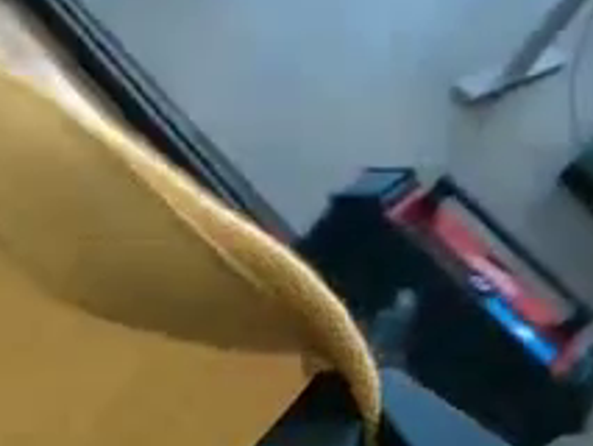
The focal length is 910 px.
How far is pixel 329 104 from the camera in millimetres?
2351

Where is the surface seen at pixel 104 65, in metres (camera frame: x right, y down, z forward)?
(-0.144, -0.117, 0.688)

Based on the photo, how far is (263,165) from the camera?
6.772ft

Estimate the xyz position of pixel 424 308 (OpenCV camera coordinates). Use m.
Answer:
(0.203, 0.135, 1.439)

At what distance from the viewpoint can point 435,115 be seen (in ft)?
8.371

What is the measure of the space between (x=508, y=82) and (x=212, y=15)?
92.0 cm

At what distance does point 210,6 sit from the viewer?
2424 mm

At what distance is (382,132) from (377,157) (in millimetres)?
113

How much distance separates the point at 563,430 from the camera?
4.731 feet

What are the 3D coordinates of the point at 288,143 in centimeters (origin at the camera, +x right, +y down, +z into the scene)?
(-1.9, -18.6, 216.3)

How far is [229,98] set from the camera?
7.165 ft

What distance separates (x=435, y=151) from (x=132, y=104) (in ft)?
5.969

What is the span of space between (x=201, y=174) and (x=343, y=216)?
0.794m

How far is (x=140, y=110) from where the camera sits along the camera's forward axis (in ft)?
2.218

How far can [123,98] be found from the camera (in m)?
0.682

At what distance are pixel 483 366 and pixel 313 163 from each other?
2.741 ft

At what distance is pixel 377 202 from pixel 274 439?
4.273 ft

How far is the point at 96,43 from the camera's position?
0.704 metres
